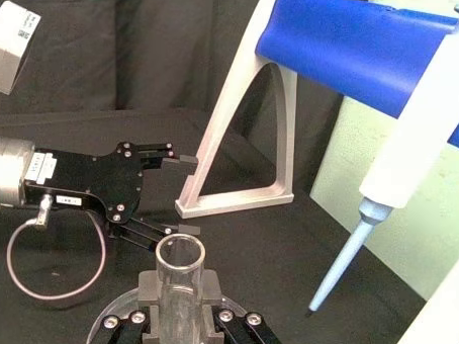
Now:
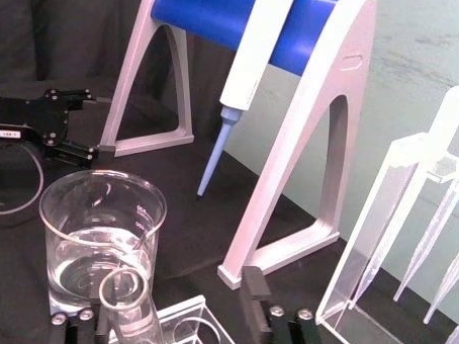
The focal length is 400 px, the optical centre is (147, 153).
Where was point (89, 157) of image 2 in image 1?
[164, 241]
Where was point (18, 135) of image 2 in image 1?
[79, 202]
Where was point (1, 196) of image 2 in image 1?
[56, 263]
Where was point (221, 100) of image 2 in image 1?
[363, 190]
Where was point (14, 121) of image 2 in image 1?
[75, 186]
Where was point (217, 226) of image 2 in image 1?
[328, 338]
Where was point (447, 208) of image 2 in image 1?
out of view
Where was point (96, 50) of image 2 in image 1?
[182, 78]
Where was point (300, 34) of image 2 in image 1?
out of view
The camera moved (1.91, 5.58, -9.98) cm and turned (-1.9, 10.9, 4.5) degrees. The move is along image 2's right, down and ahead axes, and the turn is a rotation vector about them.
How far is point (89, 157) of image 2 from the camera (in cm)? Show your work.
Match in image 1: (164, 241)
Lens distortion: small
Corrected for the turn = (164, 241) rotated by (1.9, -10.9, -4.5) degrees = (94, 229)
Parallax in y = 229 − 157 = 72 px
Pixels from centre = 229 − 153 = 76 px
Depth = (focal length × move down − pixels from centre × move ahead) ÷ parallax = (400 × 5.58 − 76 × (-9.98)) ÷ 72 = (2232 − (-758.48)) ÷ 72 = 2990.48 ÷ 72 = 41.5 cm
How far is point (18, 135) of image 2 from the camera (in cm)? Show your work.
Match in image 1: (79, 202)
Lens distortion: small
Corrected for the turn = (79, 202) rotated by (1.9, -10.9, -4.5) degrees = (1, 199)
Parallax in y = 199 − 135 = 64 px
Pixels from centre = 199 − 153 = 46 px
Depth = (focal length × move down − pixels from centre × move ahead) ÷ parallax = (400 × 5.58 − 46 × (-9.98)) ÷ 64 = (2232 − (-459.08)) ÷ 64 = 2691.08 ÷ 64 = 42.0 cm
